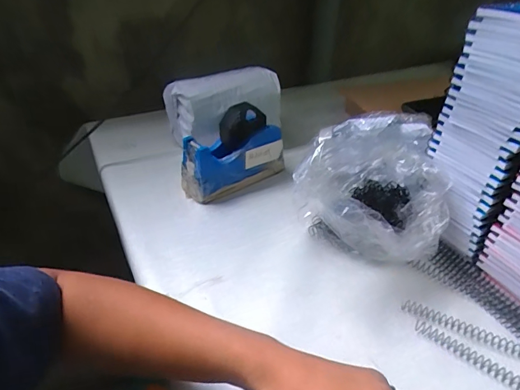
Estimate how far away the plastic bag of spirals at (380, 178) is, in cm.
50.8
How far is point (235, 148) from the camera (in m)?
0.56
